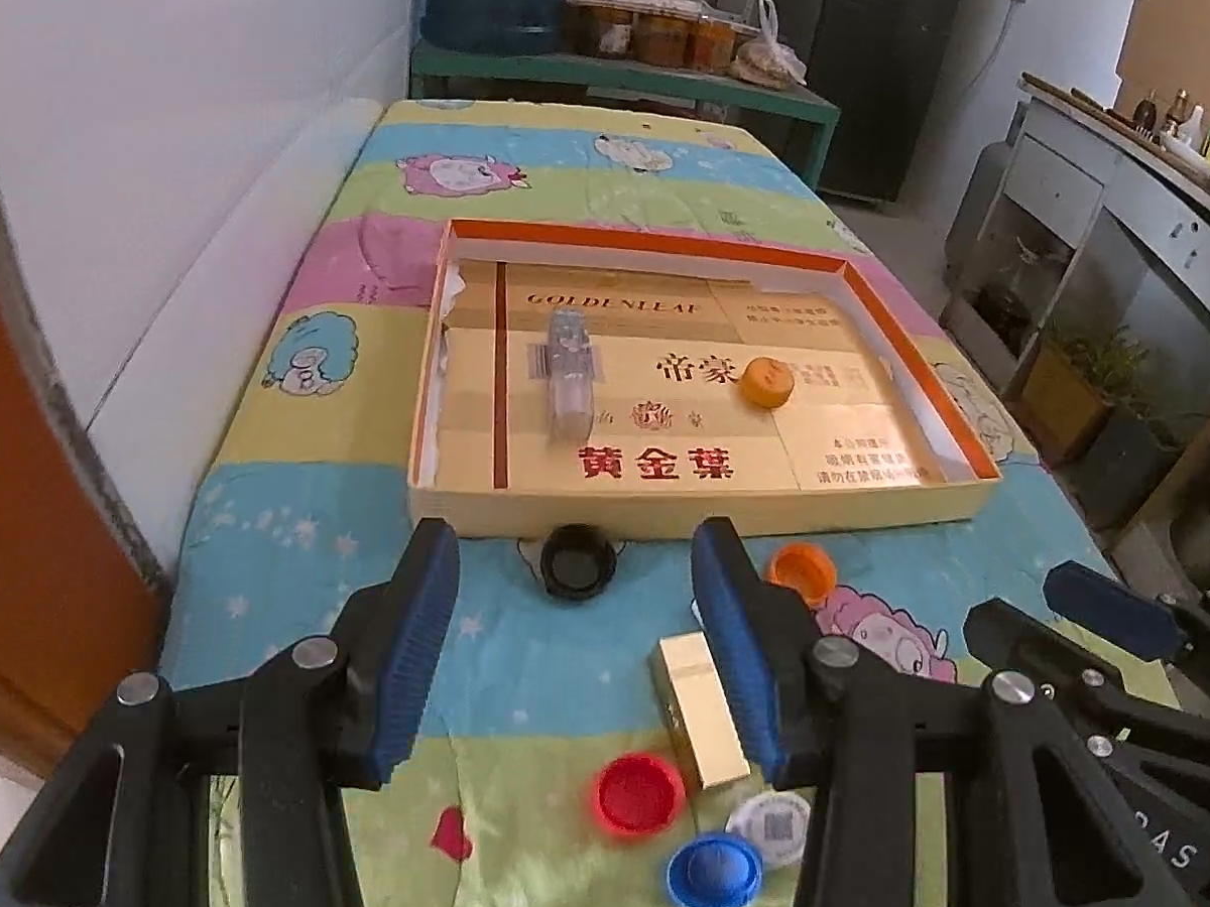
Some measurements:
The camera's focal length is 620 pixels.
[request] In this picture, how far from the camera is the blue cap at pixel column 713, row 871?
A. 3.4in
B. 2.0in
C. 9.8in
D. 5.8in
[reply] D
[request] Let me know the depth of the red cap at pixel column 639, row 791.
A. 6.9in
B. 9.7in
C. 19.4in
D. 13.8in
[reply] A
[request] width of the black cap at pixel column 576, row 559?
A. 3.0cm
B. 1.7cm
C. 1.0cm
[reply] A
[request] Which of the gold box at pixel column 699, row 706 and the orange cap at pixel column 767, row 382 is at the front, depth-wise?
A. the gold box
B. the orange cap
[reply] A
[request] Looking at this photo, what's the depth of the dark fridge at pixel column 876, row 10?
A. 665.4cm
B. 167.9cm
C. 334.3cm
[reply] B
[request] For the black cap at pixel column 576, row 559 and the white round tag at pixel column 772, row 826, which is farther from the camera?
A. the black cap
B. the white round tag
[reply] A
